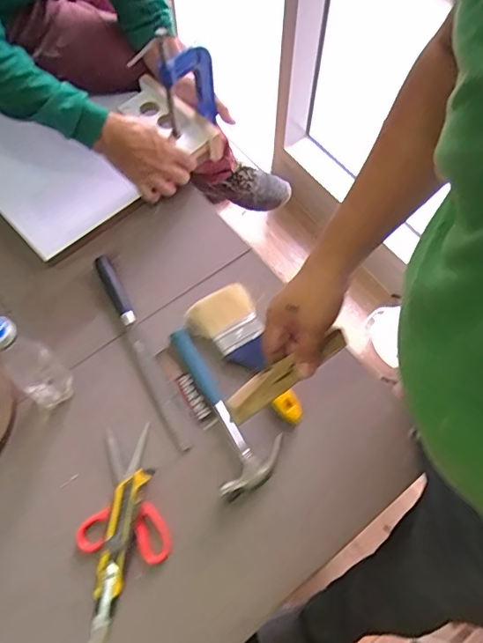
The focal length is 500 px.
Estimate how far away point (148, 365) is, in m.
0.719
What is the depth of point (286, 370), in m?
0.533
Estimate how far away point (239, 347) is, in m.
0.713
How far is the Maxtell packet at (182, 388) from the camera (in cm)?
71.8
